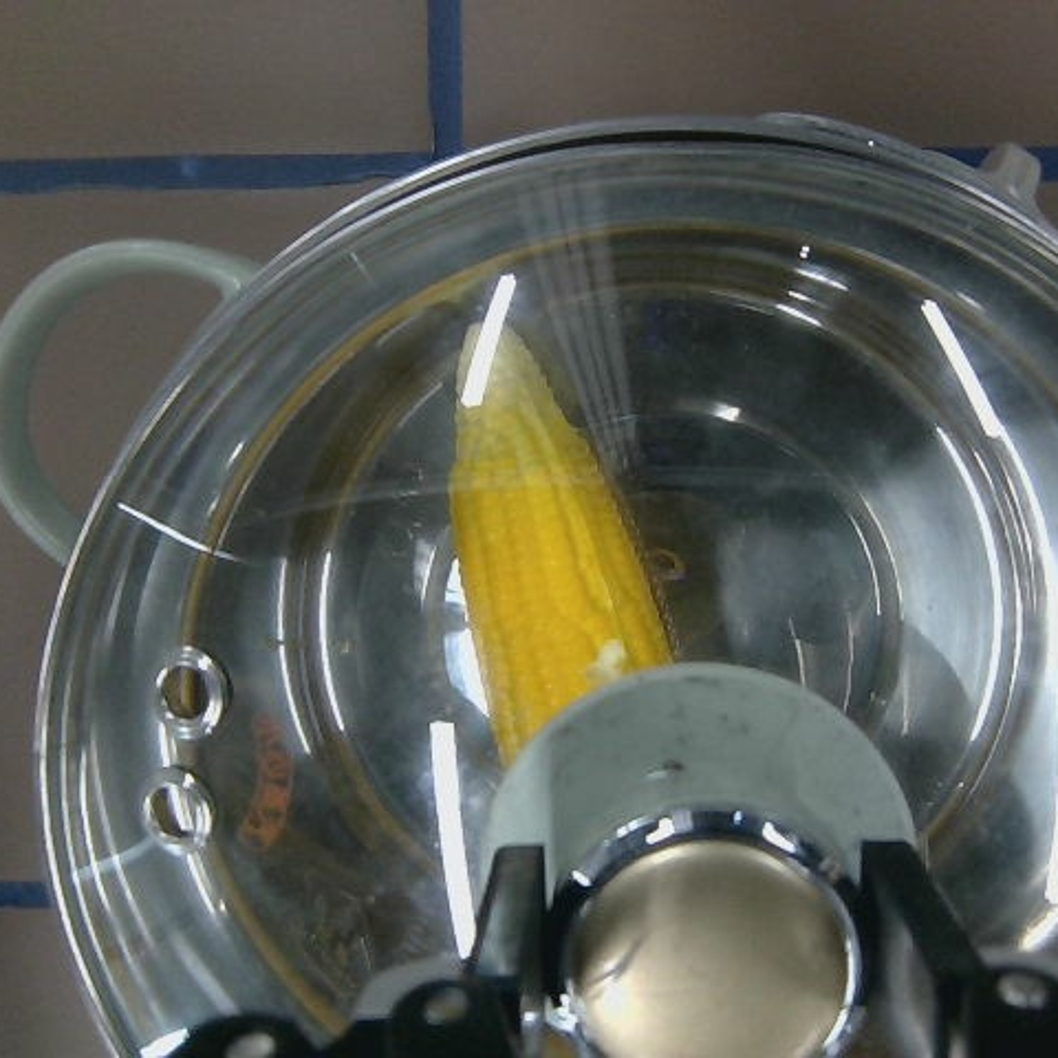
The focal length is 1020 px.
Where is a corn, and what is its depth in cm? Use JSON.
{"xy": [547, 571], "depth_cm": 23.9}
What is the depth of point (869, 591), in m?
0.284
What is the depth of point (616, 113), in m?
0.304
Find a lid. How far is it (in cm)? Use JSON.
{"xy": [1021, 554], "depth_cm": 24.0}
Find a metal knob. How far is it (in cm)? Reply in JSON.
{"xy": [710, 937], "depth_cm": 13.8}
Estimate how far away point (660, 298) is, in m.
0.233
